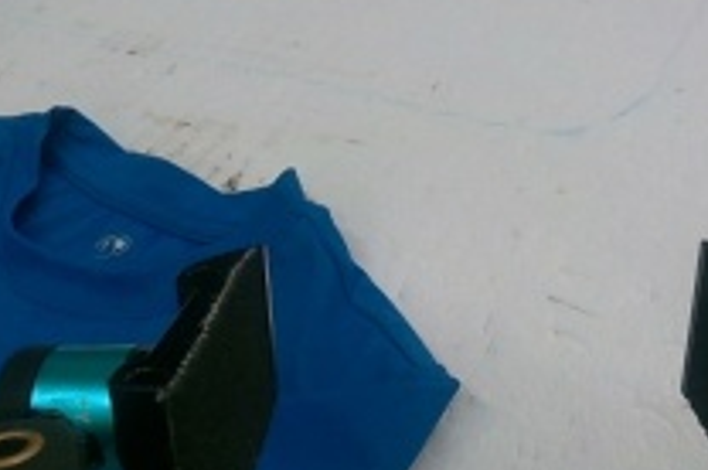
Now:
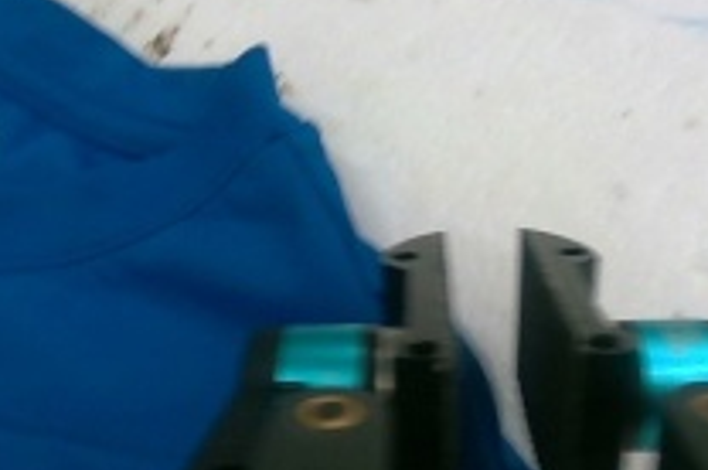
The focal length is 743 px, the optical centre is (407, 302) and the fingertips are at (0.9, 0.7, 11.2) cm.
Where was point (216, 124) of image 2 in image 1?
[262, 217]
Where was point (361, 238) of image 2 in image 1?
[360, 276]
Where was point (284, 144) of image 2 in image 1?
[306, 220]
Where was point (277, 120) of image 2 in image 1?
[302, 208]
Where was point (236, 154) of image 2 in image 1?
[281, 236]
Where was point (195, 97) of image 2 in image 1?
[252, 206]
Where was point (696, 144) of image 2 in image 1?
[563, 203]
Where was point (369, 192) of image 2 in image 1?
[365, 251]
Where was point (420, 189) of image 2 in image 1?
[396, 246]
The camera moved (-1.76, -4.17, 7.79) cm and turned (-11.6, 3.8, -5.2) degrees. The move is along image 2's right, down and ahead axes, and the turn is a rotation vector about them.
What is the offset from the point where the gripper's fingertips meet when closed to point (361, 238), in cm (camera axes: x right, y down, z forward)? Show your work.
Match in image 1: (360, 276)
Lens distortion: small
Corrected for the turn = (360, 276) rotated by (11.6, -3.8, 5.2) degrees = (318, 115)
Shift in y = 115 - 238 = -123 px
Pixels from centre = 115 - 302 = -187 px
Depth = (focal length × move down - pixels from centre × move ahead) / shift = (743 × (-4.17) - (-187) × 7.79) / (-123) = (-3098.31 - (-1456.73)) / (-123) = -1641.58 / (-123) = 13.3 cm
Right of the camera = (x - centre x) × depth / focal length = (361 - 407) × 13.3 / 743 = -0.8 cm
Down from the camera = (y - centre y) × depth / focal length = (238 - 302) × 13.3 / 743 = -1.1 cm
Offset = (right, down, depth) - fingertips = (-0.8, -1.1, 13.3) - (0.9, 0.7, 11.2) = (-1.7, -1.8, 2.1) cm
If I closed now, would that point be between the fingertips? no
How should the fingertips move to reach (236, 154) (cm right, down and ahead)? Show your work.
Match in image 1: (281, 236)
Lens distortion: small
Corrected for the turn = (281, 236) rotated by (11.6, -3.8, 5.2) degrees = (237, 63)
Shift in y = 63 - 154 = -91 px
Pixels from centre = 63 - 302 = -239 px
Depth = (focal length × move down - pixels from centre × move ahead) / shift = (743 × (-4.17) - (-239) × 7.79) / (-91) = (-3098.31 - (-1861.81)) / (-91) = -1236.5 / (-91) = 13.6 cm
Right of the camera = (x - centre x) × depth / focal length = (236 - 407) × 13.6 / 743 = -3.1 cm
Down from the camera = (y - centre y) × depth / focal length = (154 - 302) × 13.6 / 743 = -2.7 cm
Offset = (right, down, depth) - fingertips = (-3.1, -2.7, 13.6) - (0.9, 0.7, 11.2) = (-4.0, -3.4, 2.4) cm
If I closed now, would that point be between the fingertips? no
